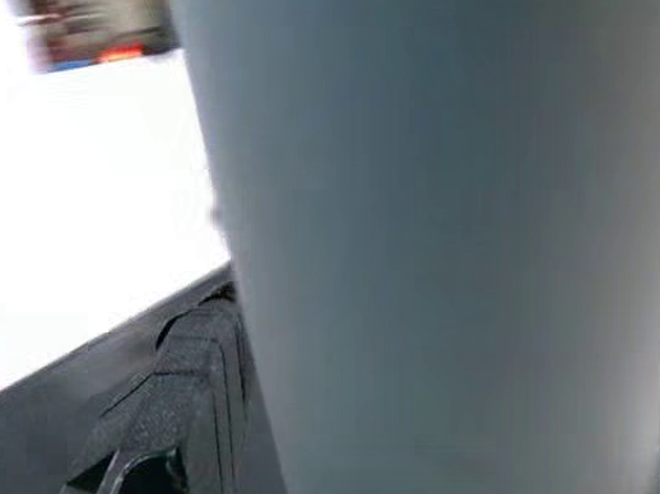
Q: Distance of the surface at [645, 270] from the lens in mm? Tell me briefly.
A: The depth is 44 mm.
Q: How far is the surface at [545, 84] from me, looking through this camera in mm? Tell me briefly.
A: Approximately 36 mm.
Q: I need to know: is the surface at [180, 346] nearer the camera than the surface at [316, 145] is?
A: No.
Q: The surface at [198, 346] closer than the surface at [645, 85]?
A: No.
